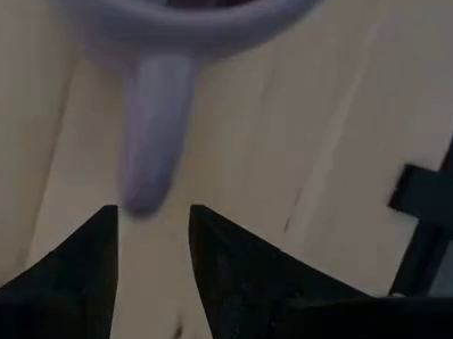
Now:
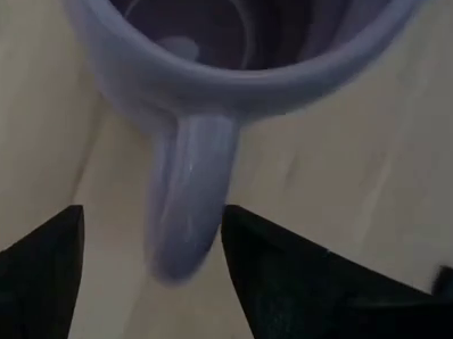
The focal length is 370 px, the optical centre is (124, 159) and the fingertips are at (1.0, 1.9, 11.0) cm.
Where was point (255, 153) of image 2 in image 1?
[231, 76]
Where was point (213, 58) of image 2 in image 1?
out of view
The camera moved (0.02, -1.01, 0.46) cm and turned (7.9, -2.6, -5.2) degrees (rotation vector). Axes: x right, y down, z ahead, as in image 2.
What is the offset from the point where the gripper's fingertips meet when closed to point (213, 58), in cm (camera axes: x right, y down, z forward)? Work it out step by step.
Match in image 1: out of view, so can't triangulate
Estimated depth ~ 16.7 cm
Right of the camera = (x - centre x) * depth / focal length = (213 - 124) * 16.7 / 370 = 4.0 cm
Down from the camera = (y - centre y) * depth / focal length = (58 - 159) * 16.7 / 370 = -4.6 cm
Offset = (right, down, depth) - fingertips = (4.0, -4.6, 16.7) - (1.0, 1.9, 11.0) = (3.0, -6.5, 5.7) cm
Would the fingertips close on that exact spot? no
